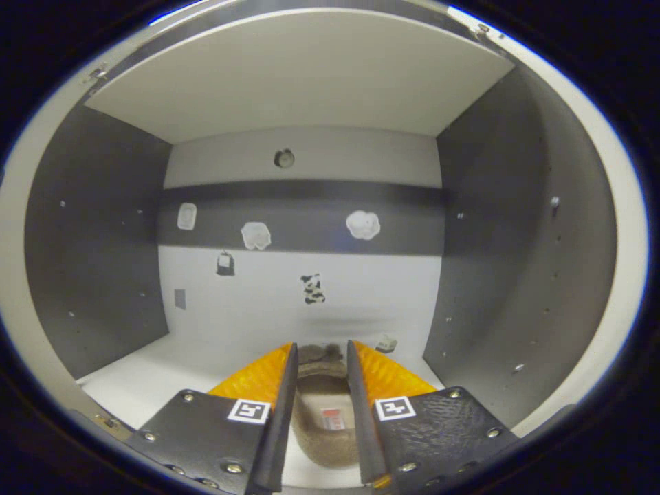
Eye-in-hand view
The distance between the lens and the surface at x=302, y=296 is 0.32 m.
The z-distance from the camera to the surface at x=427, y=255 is 0.32 m.
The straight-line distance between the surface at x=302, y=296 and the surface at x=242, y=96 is 0.34 m.
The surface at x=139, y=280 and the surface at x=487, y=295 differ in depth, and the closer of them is the surface at x=487, y=295.
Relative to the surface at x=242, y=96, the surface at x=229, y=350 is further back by 0.11 m.
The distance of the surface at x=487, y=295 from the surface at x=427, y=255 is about 0.13 m.
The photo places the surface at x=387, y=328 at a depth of 0.32 m.
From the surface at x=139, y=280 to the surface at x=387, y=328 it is 0.43 m.
